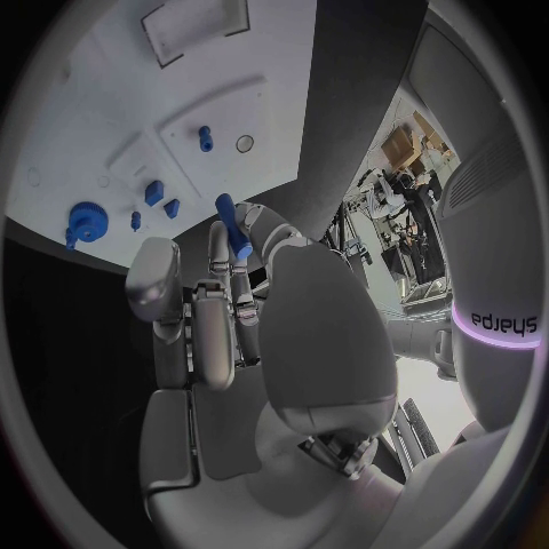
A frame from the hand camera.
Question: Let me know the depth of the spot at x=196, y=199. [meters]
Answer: 0.207 meters

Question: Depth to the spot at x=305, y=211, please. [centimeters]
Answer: 40.6 centimeters

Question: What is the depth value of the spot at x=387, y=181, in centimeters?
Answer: 198.5 centimeters

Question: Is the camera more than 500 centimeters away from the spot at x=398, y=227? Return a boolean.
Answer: false

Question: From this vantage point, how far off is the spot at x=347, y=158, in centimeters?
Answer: 25.9 centimeters

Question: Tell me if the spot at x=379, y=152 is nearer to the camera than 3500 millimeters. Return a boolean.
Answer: true

